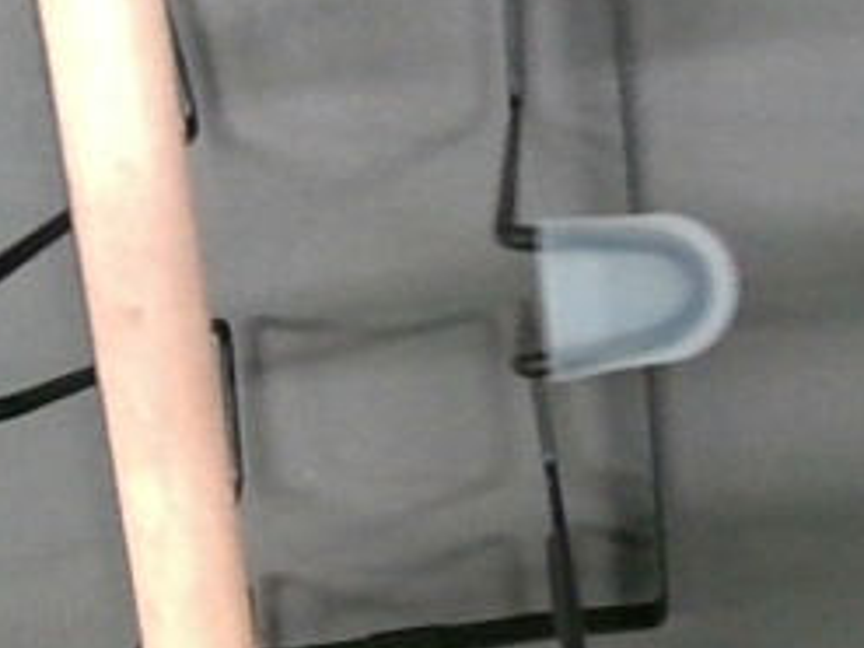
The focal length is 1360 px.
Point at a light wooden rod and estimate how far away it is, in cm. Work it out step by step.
Pixel: (141, 320)
Opposite edges: (94, 325), (208, 308)
Span in the image = sqrt((208 - 94)^2 + (325 - 308)^2) = 115 px
Actual span: about 1.2 cm
Depth = focal length * actual span / span in the image = 1360 * 1.2 / 115 = 14.2 cm
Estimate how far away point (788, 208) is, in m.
0.33
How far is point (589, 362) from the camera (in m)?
0.17
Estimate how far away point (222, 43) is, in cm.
32.0
